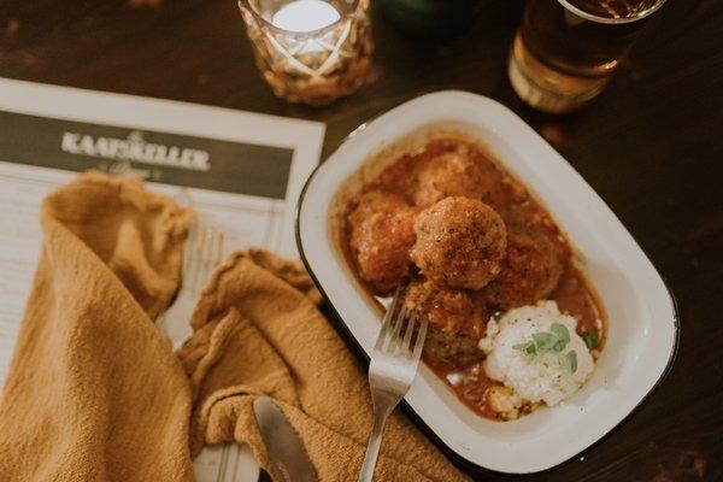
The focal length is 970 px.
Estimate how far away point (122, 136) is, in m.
0.56
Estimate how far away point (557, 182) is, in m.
0.50
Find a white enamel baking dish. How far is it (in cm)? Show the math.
Pixel: (586, 233)
Edge pixels: (365, 124), (622, 421)
Size in the image = √((622 − 365)² + (421 − 124)²) = 393 px
Real size ≈ 19.7 cm
Distance = focal length × real size ÷ size in the image = 970 × 19.7 ÷ 393 = 48.6 cm
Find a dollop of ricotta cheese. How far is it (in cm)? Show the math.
Pixel: (540, 364)
Edge pixels: (487, 325), (583, 382)
Size in the image = √((583 − 487)² + (382 − 325)²) = 112 px
Real size ≈ 5.7 cm
Distance = focal length × real size ÷ size in the image = 970 × 5.7 ÷ 112 = 49.4 cm
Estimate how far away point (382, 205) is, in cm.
50.9
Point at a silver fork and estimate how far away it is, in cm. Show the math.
Pixel: (193, 278)
Edge pixels: (171, 340), (211, 225)
Size in the image = √((211 − 171)² + (340 − 225)²) = 122 px
Real size ≈ 6.7 cm
Distance = focal length × real size ÷ size in the image = 970 × 6.7 ÷ 122 = 53.3 cm
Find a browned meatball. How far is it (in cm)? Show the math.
Pixel: (382, 240)
Edge pixels: (380, 192), (384, 294)
Size in the image = √((384 − 380)² + (294 − 192)²) = 102 px
Real size ≈ 5.2 cm
Distance = focal length × real size ÷ size in the image = 970 × 5.2 ÷ 102 = 49.5 cm
